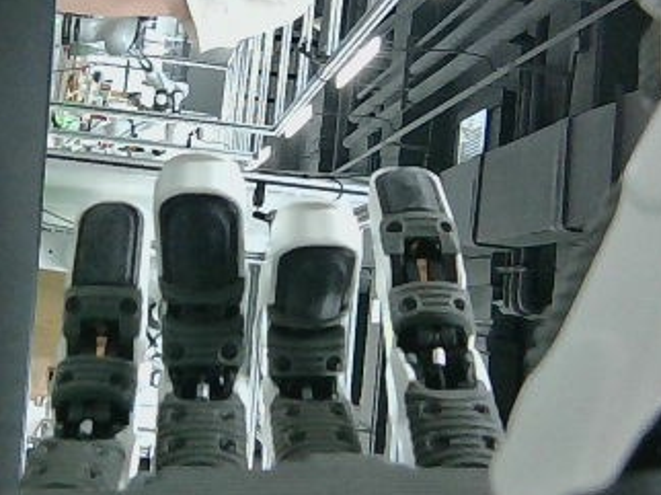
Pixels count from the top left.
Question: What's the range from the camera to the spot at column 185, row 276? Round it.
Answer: Its depth is about 8 in.

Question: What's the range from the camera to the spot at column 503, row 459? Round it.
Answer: Its depth is about 4 in.

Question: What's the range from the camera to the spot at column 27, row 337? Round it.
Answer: Its depth is about 26 in.

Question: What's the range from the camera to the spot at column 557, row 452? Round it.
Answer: Its depth is about 4 in.

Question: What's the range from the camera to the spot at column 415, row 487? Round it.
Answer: Its depth is about 5 in.

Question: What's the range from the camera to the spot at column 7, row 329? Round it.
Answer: Its depth is about 26 in.

